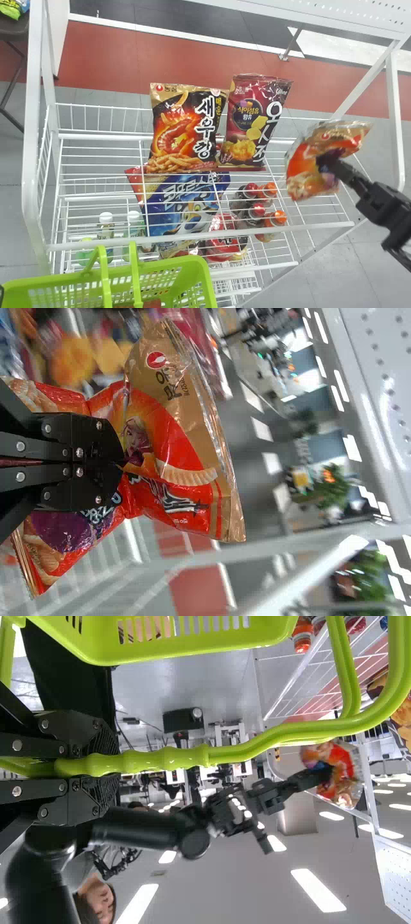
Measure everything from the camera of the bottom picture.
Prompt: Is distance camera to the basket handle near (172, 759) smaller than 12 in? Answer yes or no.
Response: yes

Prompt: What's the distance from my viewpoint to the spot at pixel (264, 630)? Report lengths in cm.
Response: 28.4 cm

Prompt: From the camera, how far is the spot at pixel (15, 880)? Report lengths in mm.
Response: 397 mm

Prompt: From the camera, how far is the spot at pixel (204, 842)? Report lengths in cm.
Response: 50.7 cm

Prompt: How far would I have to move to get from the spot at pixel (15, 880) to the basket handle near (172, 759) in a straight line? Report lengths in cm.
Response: 42.1 cm

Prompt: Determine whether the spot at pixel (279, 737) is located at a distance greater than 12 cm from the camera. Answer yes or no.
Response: yes

